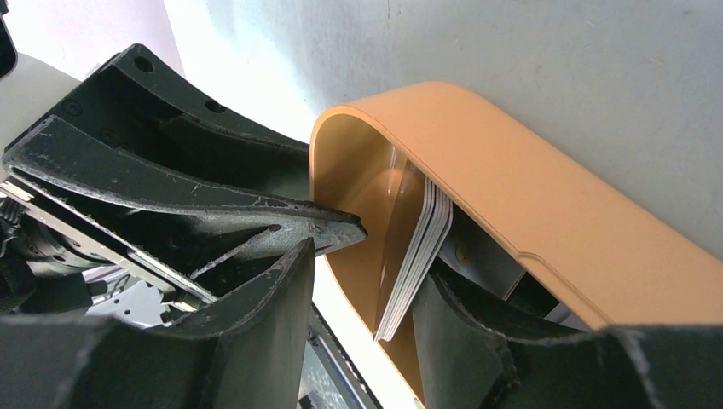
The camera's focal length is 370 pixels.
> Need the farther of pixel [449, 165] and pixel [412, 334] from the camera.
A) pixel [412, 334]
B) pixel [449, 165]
A
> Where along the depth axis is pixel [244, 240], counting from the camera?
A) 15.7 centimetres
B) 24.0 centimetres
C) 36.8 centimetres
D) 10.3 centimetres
A
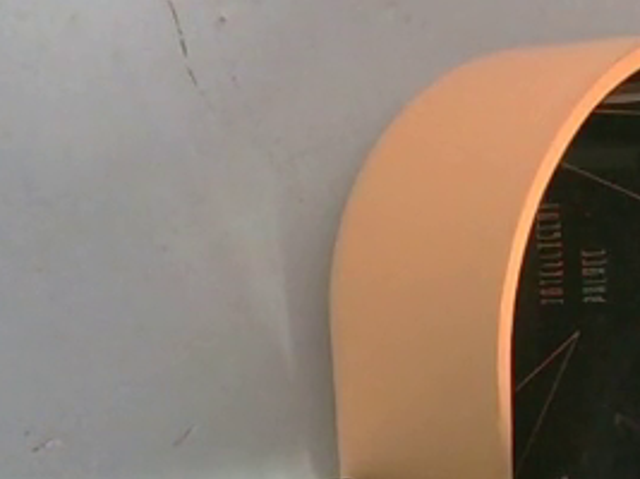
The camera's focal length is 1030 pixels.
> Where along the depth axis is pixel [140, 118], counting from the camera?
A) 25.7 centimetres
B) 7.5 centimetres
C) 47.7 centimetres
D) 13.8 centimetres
D
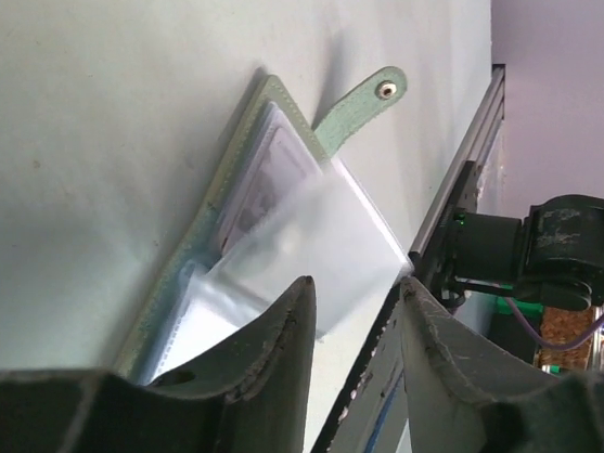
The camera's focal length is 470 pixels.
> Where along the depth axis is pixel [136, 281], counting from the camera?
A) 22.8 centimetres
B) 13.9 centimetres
B
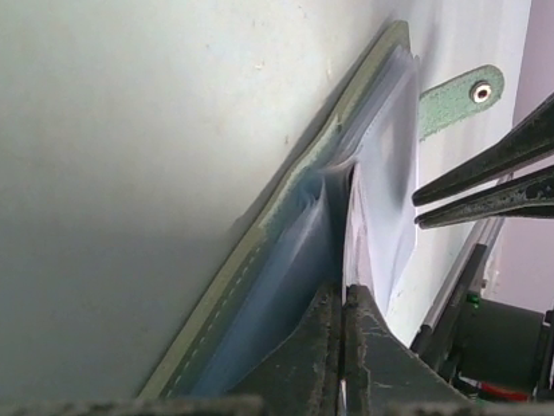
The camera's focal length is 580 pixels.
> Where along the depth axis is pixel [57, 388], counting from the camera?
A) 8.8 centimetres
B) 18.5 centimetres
A
